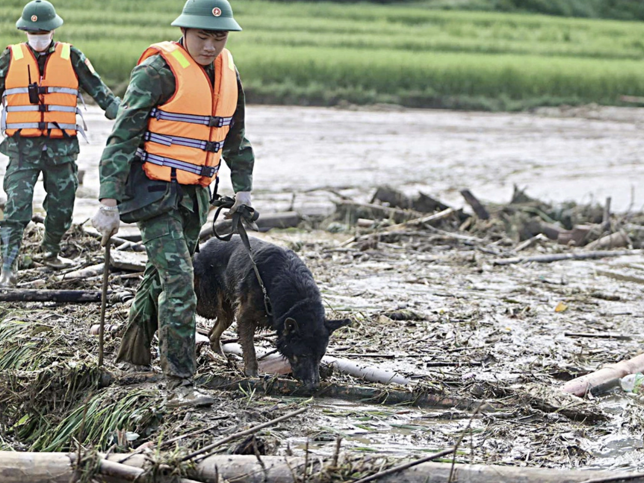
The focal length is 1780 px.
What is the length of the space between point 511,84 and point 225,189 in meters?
34.8

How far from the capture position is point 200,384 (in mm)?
10612

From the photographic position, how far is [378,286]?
17.3 meters

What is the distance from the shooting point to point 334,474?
810 centimetres

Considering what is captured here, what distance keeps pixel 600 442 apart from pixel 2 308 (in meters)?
5.10

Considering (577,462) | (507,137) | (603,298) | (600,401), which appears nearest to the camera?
(577,462)

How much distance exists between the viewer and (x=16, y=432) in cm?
1012

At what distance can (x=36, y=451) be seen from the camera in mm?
9544

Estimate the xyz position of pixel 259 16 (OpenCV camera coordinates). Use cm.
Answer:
(-271, -974, 7711)

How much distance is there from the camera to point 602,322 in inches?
609

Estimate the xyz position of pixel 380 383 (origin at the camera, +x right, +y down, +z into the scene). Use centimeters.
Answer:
(37, 90, 1121)

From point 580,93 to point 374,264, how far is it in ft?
143

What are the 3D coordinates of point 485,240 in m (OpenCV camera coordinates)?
(2.05, -0.02, 22.36)

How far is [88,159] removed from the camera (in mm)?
30754

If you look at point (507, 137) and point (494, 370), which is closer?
point (494, 370)

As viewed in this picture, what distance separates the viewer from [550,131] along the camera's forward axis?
4964 centimetres

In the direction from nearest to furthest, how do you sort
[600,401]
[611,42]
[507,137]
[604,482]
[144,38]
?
[604,482]
[600,401]
[507,137]
[144,38]
[611,42]

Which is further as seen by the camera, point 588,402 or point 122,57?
point 122,57

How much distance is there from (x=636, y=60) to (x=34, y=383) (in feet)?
214

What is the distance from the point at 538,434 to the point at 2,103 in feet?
24.0

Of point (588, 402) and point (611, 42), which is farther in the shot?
point (611, 42)

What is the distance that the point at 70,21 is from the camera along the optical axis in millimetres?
51452

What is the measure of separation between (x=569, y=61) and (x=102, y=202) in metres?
59.9
